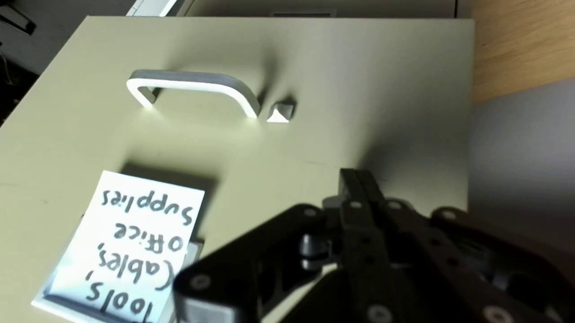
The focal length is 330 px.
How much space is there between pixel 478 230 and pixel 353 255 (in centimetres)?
5.0

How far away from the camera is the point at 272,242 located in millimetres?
103

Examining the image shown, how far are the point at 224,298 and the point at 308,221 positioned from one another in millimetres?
40

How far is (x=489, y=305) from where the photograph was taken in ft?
0.233

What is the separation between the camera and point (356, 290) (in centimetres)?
7.5

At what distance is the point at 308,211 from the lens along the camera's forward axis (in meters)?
0.119

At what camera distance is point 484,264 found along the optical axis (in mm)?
107

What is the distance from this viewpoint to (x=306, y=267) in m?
0.123

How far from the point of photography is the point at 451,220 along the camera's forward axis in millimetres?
116

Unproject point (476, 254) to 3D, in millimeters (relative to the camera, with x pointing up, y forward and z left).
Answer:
(-30, 107, -61)

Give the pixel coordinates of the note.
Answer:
[127, 246]

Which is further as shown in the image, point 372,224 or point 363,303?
point 372,224

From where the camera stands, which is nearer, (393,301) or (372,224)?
(393,301)

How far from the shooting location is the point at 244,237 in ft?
0.338

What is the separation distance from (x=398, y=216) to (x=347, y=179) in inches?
1.53

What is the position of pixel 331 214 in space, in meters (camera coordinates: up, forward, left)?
(-0.020, 0.128, -0.016)

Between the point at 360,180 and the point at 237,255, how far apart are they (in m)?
0.075
